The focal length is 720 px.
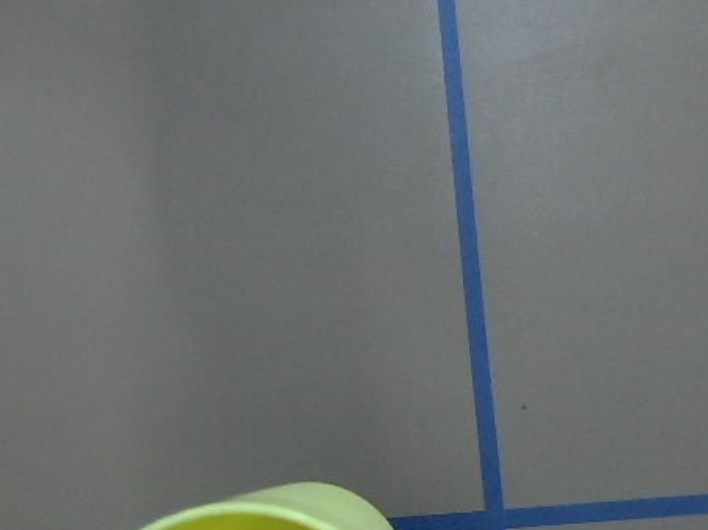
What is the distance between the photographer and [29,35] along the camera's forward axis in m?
0.458

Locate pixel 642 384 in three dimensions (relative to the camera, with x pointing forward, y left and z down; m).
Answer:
(0.383, -0.154, 0.064)

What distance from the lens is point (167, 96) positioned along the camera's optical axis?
1.447 feet

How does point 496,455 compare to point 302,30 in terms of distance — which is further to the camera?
point 302,30

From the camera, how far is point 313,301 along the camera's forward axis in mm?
411

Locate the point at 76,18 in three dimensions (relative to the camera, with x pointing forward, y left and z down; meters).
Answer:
(0.457, 0.174, -0.155)

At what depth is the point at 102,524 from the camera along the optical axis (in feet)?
1.325

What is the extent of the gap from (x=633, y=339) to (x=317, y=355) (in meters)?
0.172

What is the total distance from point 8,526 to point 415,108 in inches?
13.08

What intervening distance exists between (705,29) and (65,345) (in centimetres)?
41.1

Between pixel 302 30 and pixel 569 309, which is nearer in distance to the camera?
pixel 569 309

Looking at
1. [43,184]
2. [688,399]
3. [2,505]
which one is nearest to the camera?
[688,399]

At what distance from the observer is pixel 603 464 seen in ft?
1.243

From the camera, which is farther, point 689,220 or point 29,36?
point 29,36

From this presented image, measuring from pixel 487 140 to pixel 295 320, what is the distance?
15.0 cm

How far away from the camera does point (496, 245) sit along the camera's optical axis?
404mm

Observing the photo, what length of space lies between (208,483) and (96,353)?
99 mm

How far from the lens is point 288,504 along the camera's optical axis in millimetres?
199

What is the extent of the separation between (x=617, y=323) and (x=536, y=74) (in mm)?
149

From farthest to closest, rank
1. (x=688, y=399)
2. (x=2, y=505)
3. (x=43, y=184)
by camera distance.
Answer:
1. (x=43, y=184)
2. (x=2, y=505)
3. (x=688, y=399)

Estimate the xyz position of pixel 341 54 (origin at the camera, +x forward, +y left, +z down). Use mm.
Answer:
(433, 7, -126)

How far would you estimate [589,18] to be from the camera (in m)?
0.419

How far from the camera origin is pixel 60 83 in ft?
1.478
